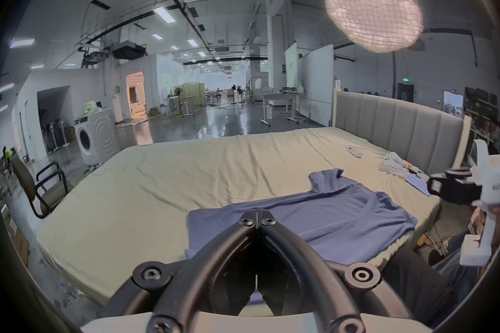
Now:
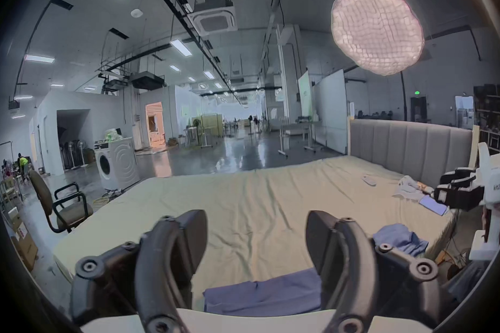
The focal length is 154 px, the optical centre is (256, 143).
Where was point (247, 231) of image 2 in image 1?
[228, 197]
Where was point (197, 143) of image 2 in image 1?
[179, 112]
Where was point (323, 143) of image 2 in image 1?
[307, 115]
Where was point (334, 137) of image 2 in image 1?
[318, 110]
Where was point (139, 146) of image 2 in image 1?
[119, 118]
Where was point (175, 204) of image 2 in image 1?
[153, 172]
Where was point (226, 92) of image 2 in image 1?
[209, 61]
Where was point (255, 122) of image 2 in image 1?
[238, 92]
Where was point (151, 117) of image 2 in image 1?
[132, 88]
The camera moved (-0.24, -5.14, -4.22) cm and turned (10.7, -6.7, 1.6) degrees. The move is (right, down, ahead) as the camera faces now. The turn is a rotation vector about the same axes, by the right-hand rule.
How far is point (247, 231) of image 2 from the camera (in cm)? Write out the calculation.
Match in image 1: (228, 197)
Lens distortion: too large to triangulate
Estimated depth ≈ 53.4 cm
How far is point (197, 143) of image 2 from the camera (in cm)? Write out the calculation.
Match in image 1: (179, 112)
Lens distortion: too large to triangulate
Estimated depth ≈ 607.2 cm
